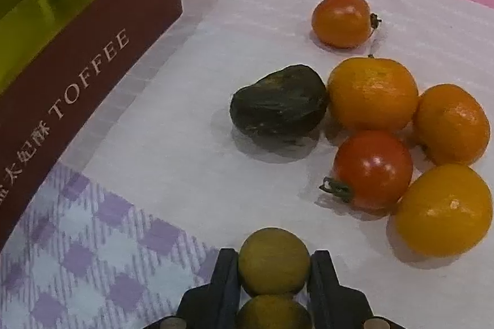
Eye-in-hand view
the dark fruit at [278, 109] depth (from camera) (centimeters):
13.2
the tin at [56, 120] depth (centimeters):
14.2
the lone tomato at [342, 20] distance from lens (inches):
6.8
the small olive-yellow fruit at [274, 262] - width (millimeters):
24
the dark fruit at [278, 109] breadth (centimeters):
3.9
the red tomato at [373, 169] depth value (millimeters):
124
